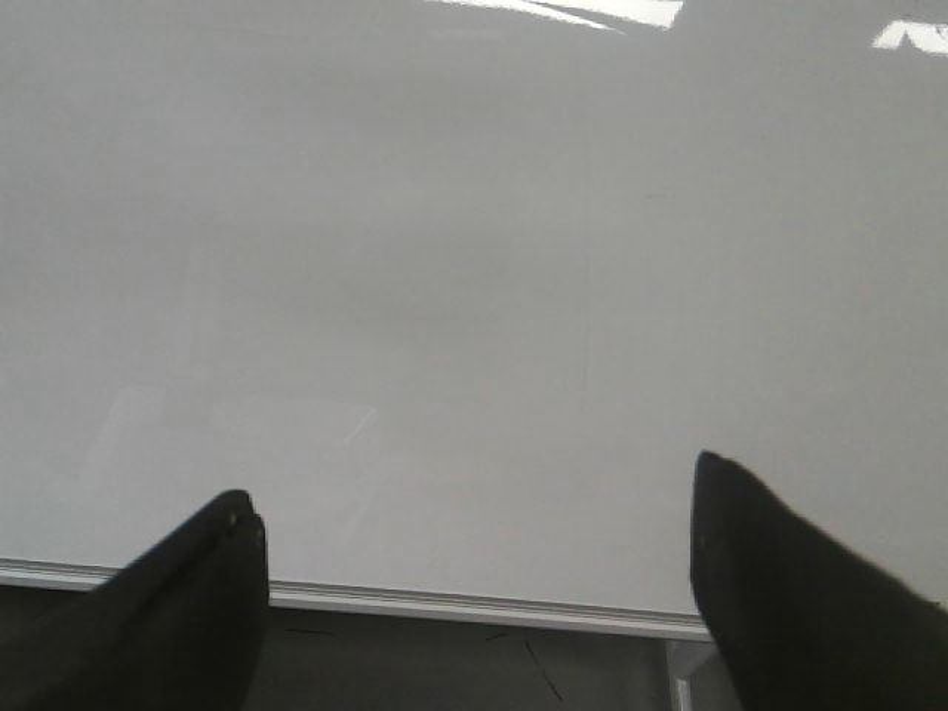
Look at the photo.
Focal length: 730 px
Prompt: Left/right offset of the rail at 474,605 with respect to the end effector?
Response: Left: 0.002 m.

Prompt: Camera frame question: should the TCP go up or down to point at the rail at 474,605?
Response: Down.

Prompt: Estimate the distance from the camera to the rail at 474,605.
Response: 0.439 m.

